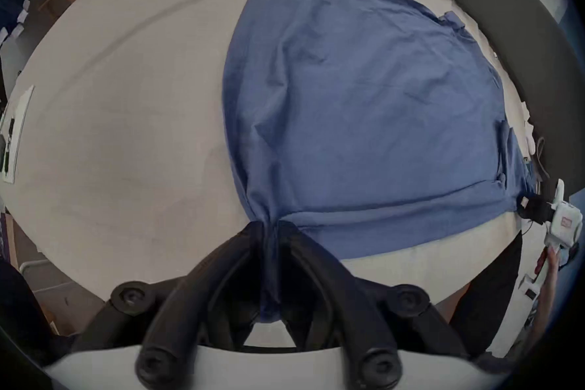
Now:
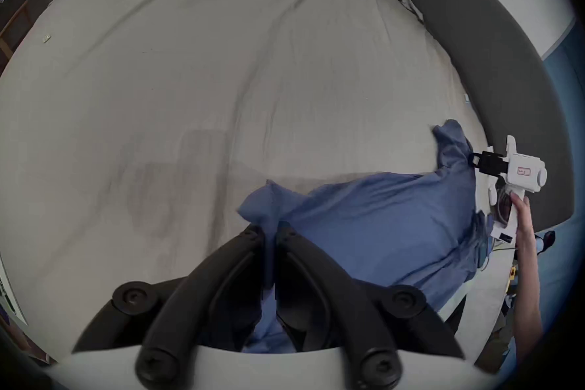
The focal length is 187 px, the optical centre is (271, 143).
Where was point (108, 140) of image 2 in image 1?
out of view
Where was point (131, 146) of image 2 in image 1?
out of view
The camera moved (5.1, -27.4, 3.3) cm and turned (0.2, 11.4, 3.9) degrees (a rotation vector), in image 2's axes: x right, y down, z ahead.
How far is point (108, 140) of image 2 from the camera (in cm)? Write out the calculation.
Match in image 1: out of view, so can't triangulate
Depth ~ 18.4 cm
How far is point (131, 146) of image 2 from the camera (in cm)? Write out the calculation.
Match in image 1: out of view, so can't triangulate
Depth ~ 19.1 cm
